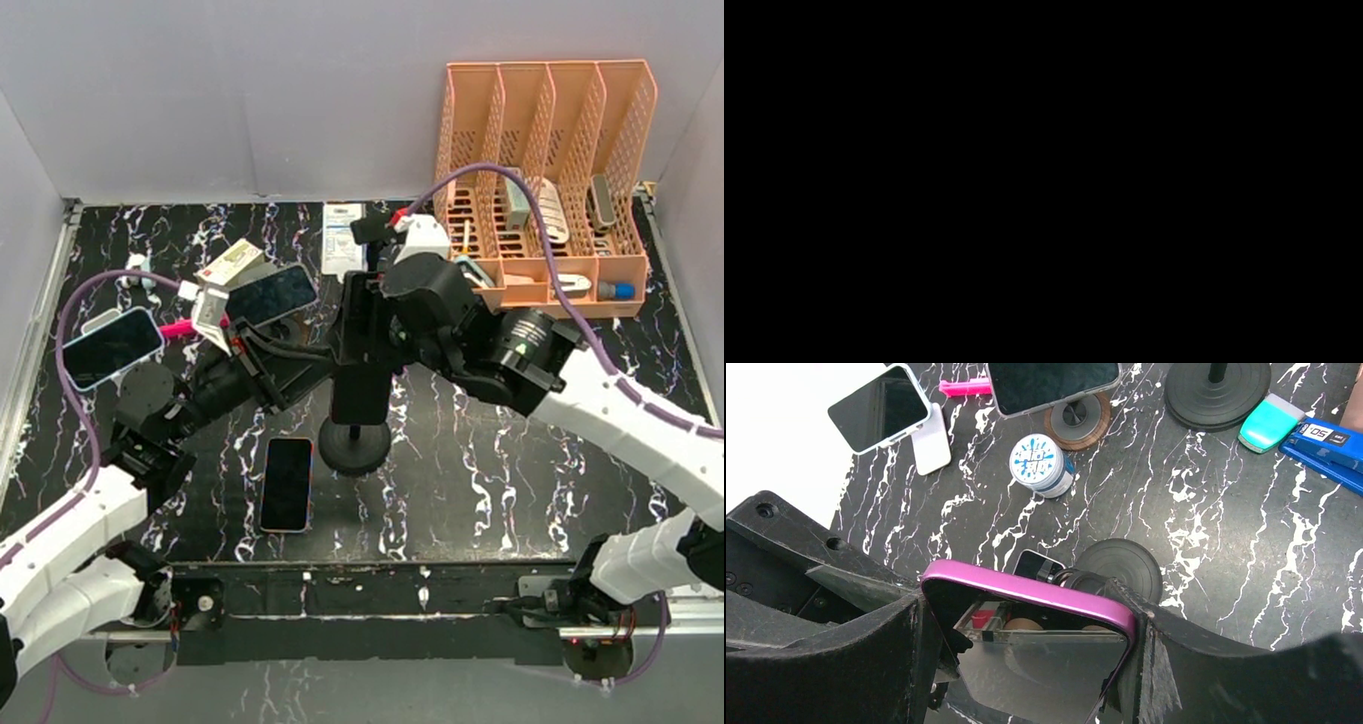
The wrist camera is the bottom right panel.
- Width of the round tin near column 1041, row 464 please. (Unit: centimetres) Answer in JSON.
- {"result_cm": 6.1}
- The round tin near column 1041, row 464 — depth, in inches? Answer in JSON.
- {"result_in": 15.2}
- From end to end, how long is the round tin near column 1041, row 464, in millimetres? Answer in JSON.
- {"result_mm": 86}
